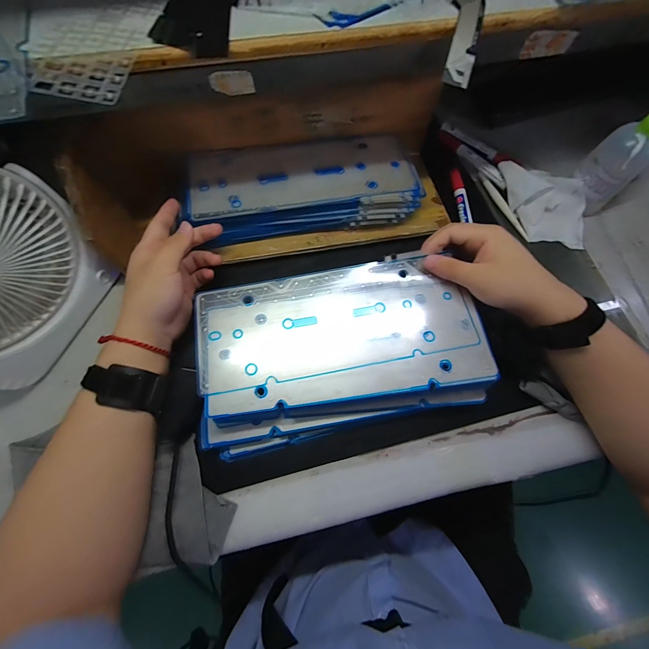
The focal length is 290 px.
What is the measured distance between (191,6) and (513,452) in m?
0.511

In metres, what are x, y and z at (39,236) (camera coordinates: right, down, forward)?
(-0.285, -0.088, 0.287)

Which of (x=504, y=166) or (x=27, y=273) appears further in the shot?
(x=504, y=166)

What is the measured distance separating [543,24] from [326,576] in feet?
2.058

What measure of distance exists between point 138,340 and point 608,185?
1.966ft

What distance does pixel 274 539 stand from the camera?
27.8cm

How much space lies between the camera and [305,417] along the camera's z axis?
0.976ft

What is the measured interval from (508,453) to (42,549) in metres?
0.420

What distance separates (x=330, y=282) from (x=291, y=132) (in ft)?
0.751

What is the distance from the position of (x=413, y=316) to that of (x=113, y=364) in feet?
0.965

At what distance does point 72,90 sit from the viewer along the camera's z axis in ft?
0.668

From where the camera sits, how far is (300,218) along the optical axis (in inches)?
14.34

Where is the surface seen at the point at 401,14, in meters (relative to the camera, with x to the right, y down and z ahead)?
(0.063, -0.253, 0.235)

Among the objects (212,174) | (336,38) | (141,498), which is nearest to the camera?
(336,38)

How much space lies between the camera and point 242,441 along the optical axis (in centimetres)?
29.2

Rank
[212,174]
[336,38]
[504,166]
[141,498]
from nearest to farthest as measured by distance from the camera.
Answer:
[336,38] → [141,498] → [212,174] → [504,166]

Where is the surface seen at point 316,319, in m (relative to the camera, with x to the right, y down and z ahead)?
(-0.009, -0.006, 0.298)

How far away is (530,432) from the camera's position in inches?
12.67

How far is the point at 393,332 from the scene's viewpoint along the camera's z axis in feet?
0.970

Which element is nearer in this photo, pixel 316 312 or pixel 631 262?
pixel 316 312

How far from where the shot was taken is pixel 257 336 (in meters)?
0.291

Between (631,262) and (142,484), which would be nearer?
(142,484)

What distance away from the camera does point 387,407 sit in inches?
11.91
